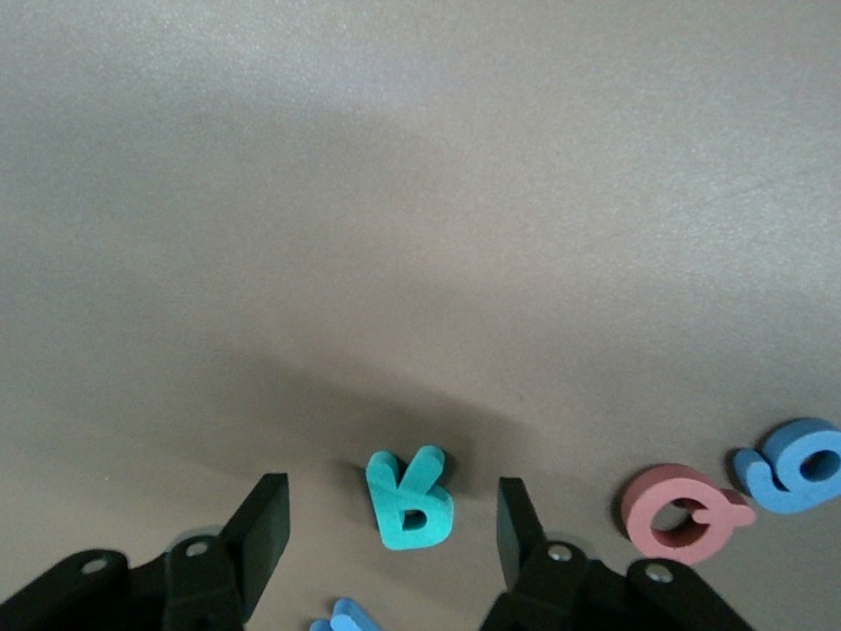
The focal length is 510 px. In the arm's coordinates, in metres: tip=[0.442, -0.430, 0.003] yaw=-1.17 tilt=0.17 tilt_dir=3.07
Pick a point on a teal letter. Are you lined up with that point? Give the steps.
Teal letter: at (410, 497)
Where the gripper would land: (393, 509)
Offset right in the picture ≈ 0.005 m
Offset up in the picture ≈ 0.005 m
Picture right, in the arm's axes = (cos(yaw), sin(yaw)) = (cos(-1.17), sin(-1.17)) = (0.390, -0.921)
Picture up, in the arm's axes = (-sin(yaw), cos(yaw)) = (0.921, 0.390)
Move = offset right · picture right + offset up · picture up = 0.005 · (0.390, -0.921) + 0.005 · (0.921, 0.390) = (0.007, -0.003) m
New position = tip + move = (0.442, -0.430) + (0.007, -0.003) = (0.449, -0.433) m
Length of the move = √(0.007² + (-0.003)²) = 0.008 m
Lined up (within 0.02 m)? 0.008 < 0.02, so yes
